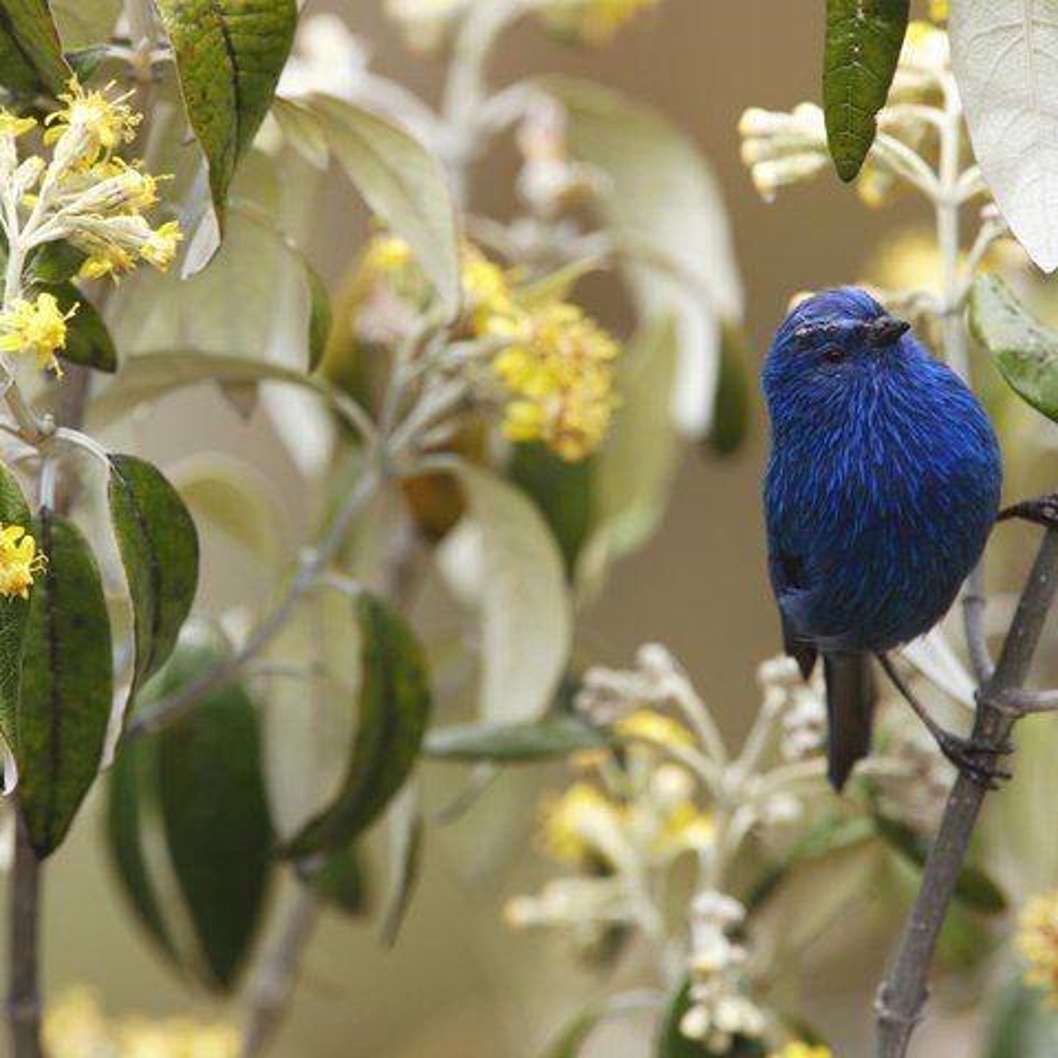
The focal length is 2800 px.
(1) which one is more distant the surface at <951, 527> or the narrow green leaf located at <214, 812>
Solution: narrow green leaf located at <214, 812>
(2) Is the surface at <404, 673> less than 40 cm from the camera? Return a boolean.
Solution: false
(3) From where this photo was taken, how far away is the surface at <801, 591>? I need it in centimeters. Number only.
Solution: 62.2
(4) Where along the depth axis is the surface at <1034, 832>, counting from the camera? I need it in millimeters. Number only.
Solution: 731
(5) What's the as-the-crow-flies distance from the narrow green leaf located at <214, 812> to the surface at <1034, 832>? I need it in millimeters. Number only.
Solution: 213
